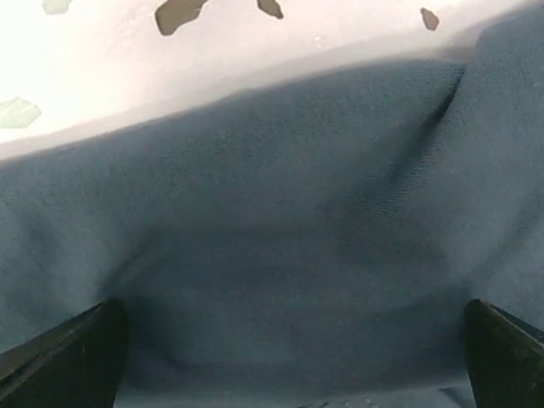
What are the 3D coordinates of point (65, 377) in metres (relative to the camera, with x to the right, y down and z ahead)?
(-0.039, 0.033, 0.111)

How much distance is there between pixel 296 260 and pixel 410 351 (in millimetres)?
39

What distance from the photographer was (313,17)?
128 mm

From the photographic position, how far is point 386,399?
157 millimetres

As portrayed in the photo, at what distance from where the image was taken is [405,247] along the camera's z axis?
0.446 ft

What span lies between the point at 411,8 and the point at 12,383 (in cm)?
10.6

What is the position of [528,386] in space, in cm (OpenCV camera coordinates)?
(4.7, 3.3, 10.4)

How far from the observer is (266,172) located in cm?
12.8

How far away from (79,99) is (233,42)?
0.118 ft

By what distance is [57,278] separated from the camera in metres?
0.138

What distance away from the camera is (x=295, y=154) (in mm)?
126

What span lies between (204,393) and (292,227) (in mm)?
50

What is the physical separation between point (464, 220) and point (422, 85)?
3.2 cm

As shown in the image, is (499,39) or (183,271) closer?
(499,39)

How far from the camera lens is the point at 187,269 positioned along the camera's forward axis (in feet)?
0.461

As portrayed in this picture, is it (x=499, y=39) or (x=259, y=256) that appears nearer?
(x=499, y=39)

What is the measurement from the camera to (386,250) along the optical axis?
13.7 centimetres

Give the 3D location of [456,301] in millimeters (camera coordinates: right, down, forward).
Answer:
(46, 24, 142)

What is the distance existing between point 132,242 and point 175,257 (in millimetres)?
11

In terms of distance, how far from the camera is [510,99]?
12.0 centimetres
